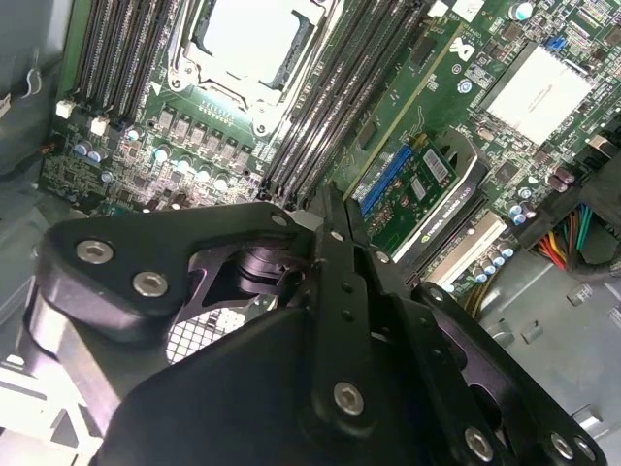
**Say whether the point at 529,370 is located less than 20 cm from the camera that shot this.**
No.

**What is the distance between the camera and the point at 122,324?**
6.8 cm.

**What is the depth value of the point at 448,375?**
8.0 cm.

